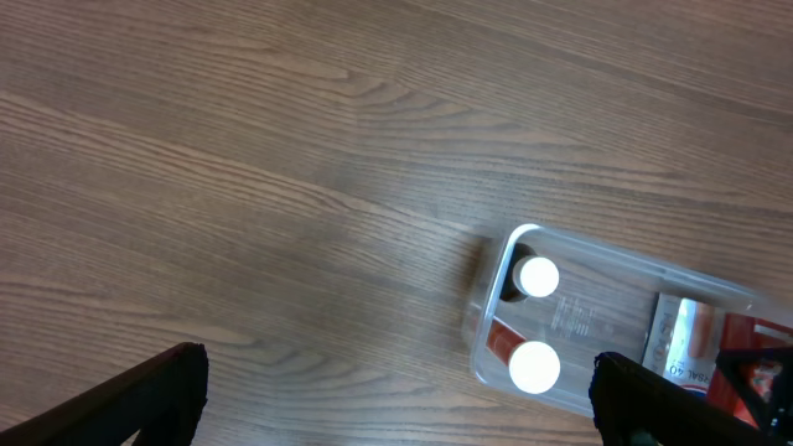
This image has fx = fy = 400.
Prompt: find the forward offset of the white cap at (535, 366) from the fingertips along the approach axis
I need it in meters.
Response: I'd say 0.126 m.

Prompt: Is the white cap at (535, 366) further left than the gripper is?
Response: no

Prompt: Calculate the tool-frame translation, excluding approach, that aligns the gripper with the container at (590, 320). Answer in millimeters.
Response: To line the gripper up with the container at (590, 320) in its own frame, it should move 199 mm to the right and 199 mm down.

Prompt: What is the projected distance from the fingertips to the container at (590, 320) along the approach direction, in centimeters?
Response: 25.8 cm from the fingertips.

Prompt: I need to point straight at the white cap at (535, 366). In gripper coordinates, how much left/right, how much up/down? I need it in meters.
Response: Move 0.092 m to the right and 0.129 m down.

